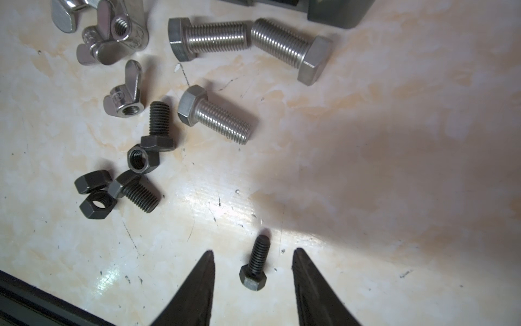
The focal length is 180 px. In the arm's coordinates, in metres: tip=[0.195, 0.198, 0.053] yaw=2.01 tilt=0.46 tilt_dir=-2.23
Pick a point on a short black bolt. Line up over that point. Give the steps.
Short black bolt: pixel (254, 265)
Going straight down, the gripper lands at: (269, 226)
Error right in the picture: about -0.010 m
Error up in the picture: about -0.024 m
Picture right, in the arm's axes = (cos(yaw), sin(yaw)) = (cos(2.01), sin(2.01)) = (-0.425, 0.905)
Picture up, in the arm's axes = (-sin(yaw), cos(yaw)) = (-0.905, -0.425)
Move = error right * picture right + error up * picture up = -0.010 * (-0.425, 0.905) + (-0.024) * (-0.905, -0.425) = (0.026, 0.001) m
Target = tip + move = (0.195, 0.198) + (0.026, 0.001) = (0.221, 0.199) m
Length of the move = sqrt(0.026^2 + 0.001^2) = 0.026 m
Lined up before moving (within 0.02 m)? 0.026 >= 0.02, so no
